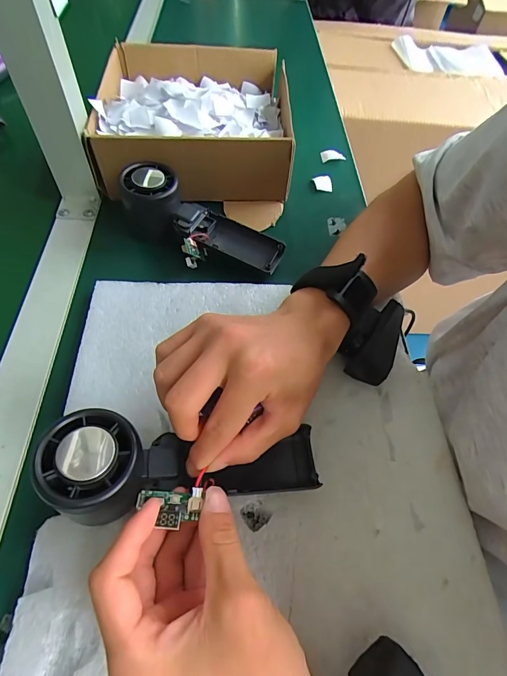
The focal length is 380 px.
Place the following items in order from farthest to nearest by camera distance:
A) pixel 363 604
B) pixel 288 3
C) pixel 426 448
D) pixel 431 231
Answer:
1. pixel 288 3
2. pixel 431 231
3. pixel 426 448
4. pixel 363 604

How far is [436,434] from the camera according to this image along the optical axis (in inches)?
10.91

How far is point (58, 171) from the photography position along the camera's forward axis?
0.380 m

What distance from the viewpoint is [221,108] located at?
418mm

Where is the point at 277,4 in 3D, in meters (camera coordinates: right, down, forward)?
(0.057, -0.784, 0.882)

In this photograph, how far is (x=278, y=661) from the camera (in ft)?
0.509

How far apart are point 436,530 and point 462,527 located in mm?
20

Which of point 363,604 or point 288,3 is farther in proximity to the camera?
point 288,3

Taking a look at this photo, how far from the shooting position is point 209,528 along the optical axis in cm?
18.9

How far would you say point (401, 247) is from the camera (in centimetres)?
32.8

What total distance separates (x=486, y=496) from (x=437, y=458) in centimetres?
4.1

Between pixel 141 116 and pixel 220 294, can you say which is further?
pixel 141 116

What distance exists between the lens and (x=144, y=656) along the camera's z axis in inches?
5.91

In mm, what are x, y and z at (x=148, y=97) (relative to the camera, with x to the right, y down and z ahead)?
(-113, -258, 404)

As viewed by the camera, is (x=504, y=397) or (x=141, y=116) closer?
(x=504, y=397)

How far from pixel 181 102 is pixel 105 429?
0.346 metres

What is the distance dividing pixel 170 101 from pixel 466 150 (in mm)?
289

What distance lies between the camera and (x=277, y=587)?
22.5cm

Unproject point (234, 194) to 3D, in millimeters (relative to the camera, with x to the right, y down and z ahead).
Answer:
(-20, -156, 408)

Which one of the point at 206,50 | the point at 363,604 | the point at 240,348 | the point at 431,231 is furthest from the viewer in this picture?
the point at 206,50

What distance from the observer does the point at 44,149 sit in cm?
36.3

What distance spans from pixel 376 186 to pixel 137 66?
53.0 cm

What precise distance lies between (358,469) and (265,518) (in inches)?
2.87
